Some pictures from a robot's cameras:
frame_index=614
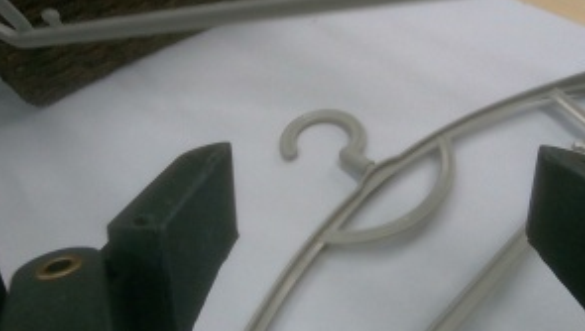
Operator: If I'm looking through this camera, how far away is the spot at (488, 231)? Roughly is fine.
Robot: Somewhere near 26 centimeters.
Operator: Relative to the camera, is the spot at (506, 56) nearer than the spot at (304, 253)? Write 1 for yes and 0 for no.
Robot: 0
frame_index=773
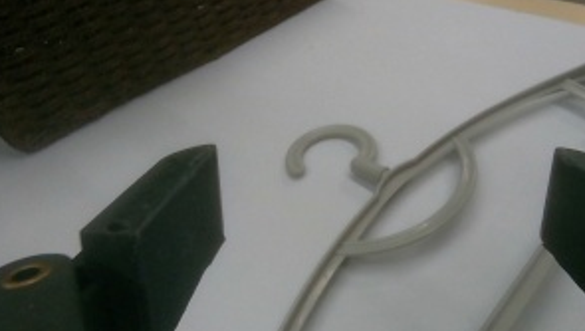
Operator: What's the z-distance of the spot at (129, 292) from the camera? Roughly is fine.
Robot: 7 centimeters from the camera.
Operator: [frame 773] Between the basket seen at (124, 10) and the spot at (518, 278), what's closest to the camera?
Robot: The spot at (518, 278) is closer to the camera.
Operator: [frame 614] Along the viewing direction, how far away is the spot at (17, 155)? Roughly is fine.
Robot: Looks like 36 centimeters.
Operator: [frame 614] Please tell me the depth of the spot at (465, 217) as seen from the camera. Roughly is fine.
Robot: Somewhere near 27 centimeters.
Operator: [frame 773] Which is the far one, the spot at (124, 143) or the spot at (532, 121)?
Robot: The spot at (124, 143) sits farther back.
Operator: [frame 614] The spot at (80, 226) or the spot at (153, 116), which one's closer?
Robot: It's the spot at (80, 226).
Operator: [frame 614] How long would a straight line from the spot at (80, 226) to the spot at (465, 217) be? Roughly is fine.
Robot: I get 25 centimeters.
